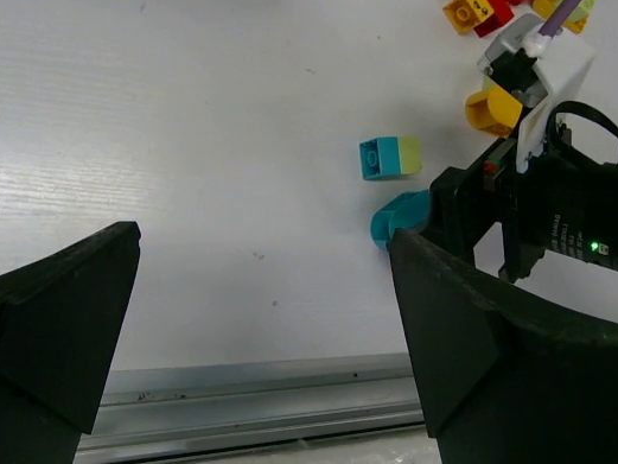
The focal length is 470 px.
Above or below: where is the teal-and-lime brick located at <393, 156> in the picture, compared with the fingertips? above
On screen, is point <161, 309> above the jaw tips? no
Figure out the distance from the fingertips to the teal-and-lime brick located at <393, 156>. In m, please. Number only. 0.253
